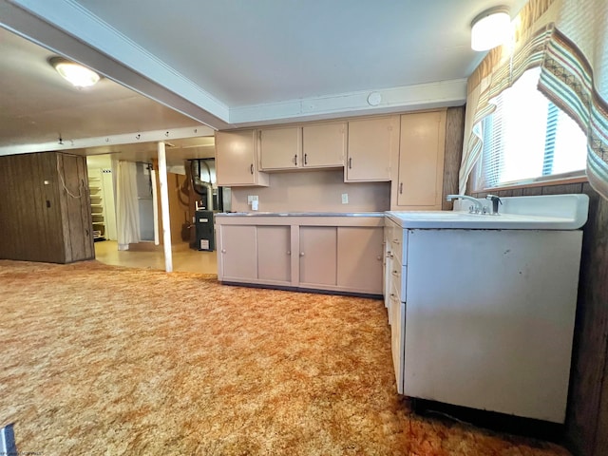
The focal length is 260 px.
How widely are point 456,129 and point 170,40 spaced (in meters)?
2.60

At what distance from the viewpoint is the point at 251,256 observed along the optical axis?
3.12 m

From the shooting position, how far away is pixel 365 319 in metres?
2.20

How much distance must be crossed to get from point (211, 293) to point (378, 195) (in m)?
2.28

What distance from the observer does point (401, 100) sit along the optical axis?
2541 millimetres

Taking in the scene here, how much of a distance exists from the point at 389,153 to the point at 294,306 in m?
1.90

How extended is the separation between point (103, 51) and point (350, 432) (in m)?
2.56

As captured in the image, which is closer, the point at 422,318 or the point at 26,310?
the point at 422,318

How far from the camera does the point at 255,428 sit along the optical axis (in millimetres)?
1114

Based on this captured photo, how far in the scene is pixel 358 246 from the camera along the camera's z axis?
2.70m

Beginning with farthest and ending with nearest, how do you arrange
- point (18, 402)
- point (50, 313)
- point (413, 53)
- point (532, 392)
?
1. point (50, 313)
2. point (413, 53)
3. point (18, 402)
4. point (532, 392)

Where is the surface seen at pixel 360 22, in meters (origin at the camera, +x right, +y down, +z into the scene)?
(0.36, -1.30, 1.62)

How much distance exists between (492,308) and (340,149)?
2.26 metres

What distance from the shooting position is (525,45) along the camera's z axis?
50.4 inches

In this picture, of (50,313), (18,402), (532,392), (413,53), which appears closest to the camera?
(532,392)

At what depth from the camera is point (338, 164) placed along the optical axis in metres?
2.94

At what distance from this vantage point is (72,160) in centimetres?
475

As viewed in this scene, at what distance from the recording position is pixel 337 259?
9.11 feet

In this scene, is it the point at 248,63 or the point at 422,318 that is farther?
the point at 248,63

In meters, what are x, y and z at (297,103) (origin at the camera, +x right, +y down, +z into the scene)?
(-0.07, -1.37, 2.81)

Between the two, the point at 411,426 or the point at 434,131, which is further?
the point at 434,131

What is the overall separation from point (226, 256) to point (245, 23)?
93.5 inches

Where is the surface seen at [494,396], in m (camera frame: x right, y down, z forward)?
(0.81, 0.72, 1.09)
